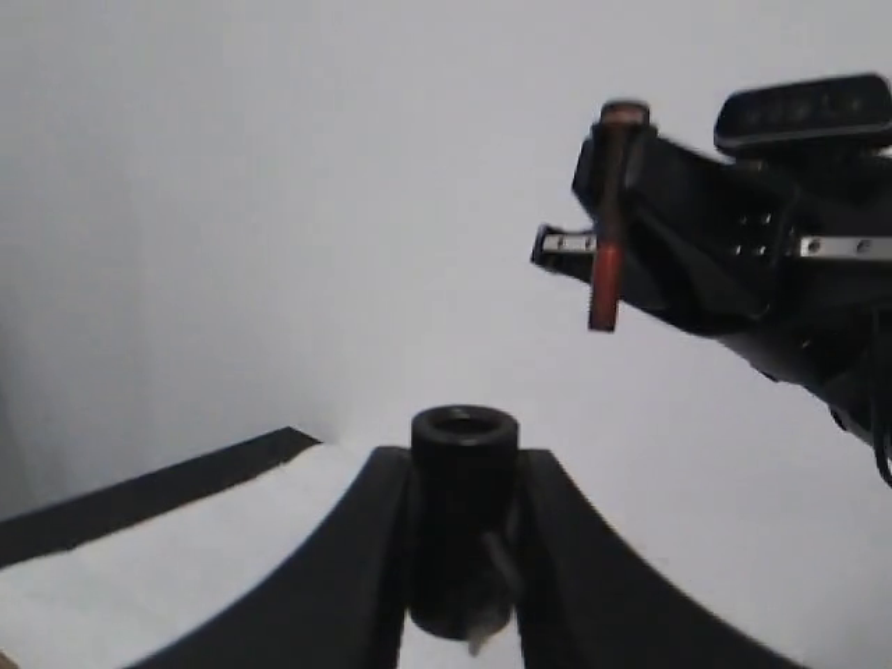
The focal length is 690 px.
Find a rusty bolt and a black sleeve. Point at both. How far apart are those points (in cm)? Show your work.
Rusty bolt: pixel (606, 236), depth ≈ 22.7 cm
Black sleeve: pixel (464, 538), depth ≈ 10.9 cm
Gap in the image plane ≈ 7.8 cm
Depth gap = 22.7 − 10.9 = 11.8 cm
Total distance = √(gap in the image plane² + depth gap²) = √(7.8² + 11.8²) = 14.1 cm
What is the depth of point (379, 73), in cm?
73.6
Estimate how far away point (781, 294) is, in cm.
25.3
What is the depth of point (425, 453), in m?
0.109
